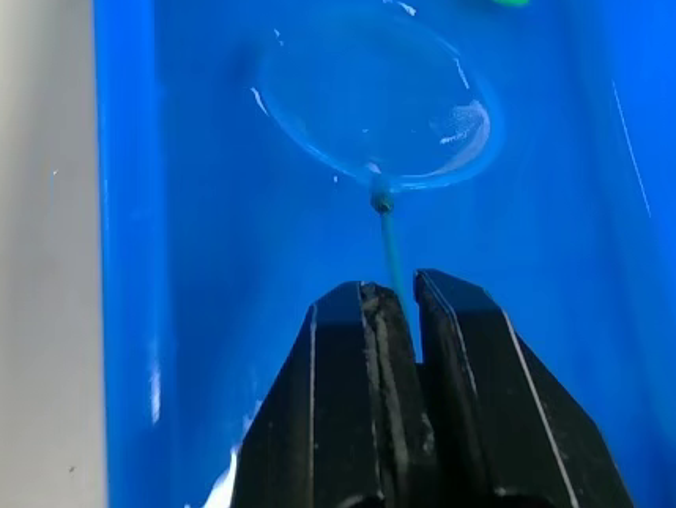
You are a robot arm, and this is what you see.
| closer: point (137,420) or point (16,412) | point (137,420) |
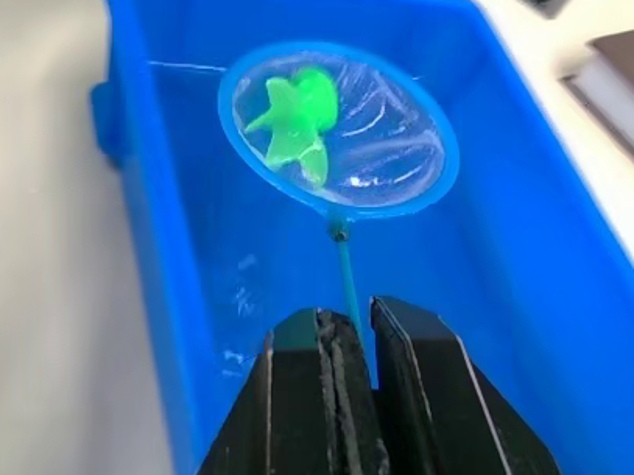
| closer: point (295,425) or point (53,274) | point (295,425) |
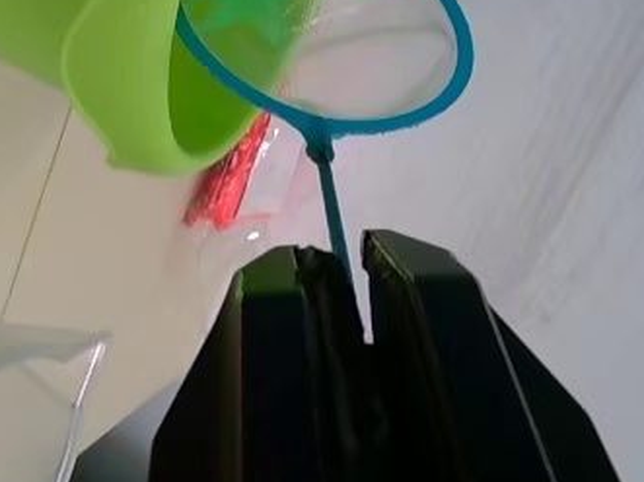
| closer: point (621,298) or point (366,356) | point (366,356) |
